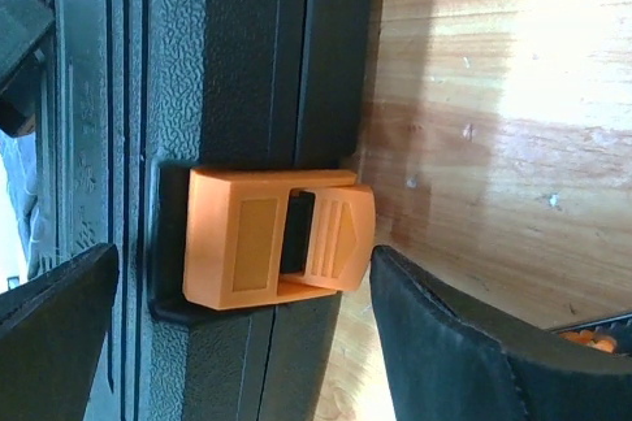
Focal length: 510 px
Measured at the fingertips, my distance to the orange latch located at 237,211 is 3 cm.
